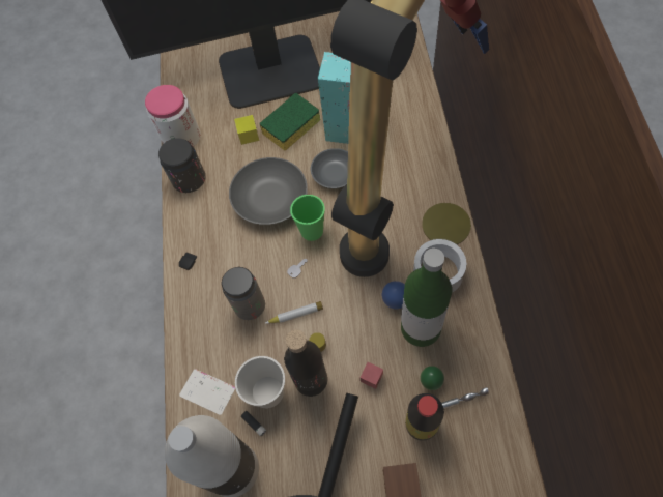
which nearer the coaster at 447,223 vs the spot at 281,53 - the coaster at 447,223
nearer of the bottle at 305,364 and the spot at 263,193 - the bottle at 305,364
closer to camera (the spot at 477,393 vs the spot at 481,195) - the spot at 477,393
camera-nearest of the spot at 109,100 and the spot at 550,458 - the spot at 550,458
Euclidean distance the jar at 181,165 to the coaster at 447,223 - 0.5 metres
